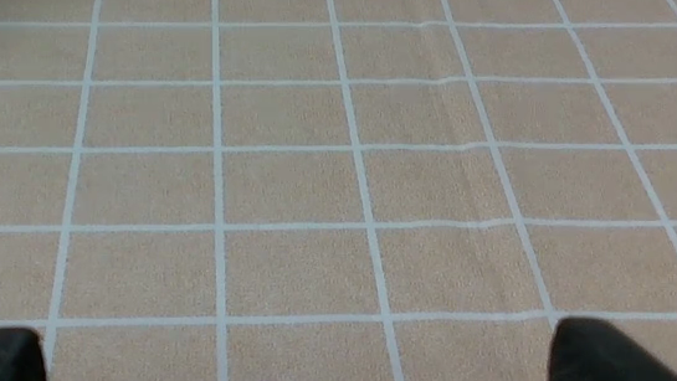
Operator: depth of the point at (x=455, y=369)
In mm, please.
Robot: About 322 millimeters.
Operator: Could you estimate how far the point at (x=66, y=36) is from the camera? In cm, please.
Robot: Its depth is about 43.4 centimeters.
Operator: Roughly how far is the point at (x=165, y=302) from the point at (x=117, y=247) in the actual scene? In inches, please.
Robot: Somewhere around 1.1 inches.
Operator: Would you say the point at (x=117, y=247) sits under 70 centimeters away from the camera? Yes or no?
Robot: Yes
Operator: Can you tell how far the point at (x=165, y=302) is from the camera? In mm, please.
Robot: The camera is 331 millimeters from the point at (x=165, y=302).
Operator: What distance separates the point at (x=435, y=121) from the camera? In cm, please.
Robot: The depth is 41.0 centimeters.
